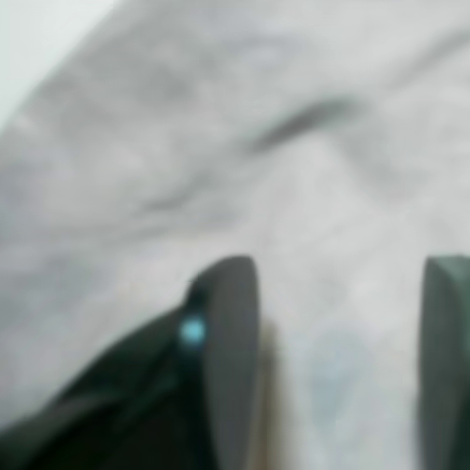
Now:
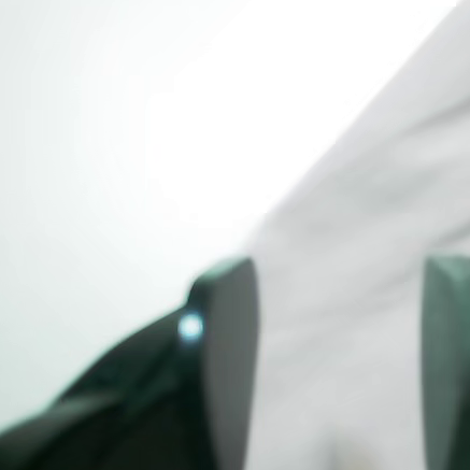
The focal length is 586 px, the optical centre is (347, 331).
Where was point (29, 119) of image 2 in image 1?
out of view
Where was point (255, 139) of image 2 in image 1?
out of view
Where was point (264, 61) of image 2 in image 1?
out of view
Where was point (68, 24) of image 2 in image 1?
out of view
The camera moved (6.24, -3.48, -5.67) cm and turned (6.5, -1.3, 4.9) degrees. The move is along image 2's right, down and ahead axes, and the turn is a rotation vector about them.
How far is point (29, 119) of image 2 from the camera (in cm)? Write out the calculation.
Match in image 1: out of view, so can't triangulate
Depth ≈ 24.1 cm
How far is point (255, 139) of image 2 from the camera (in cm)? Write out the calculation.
Match in image 1: out of view, so can't triangulate
Depth ≈ 21.2 cm
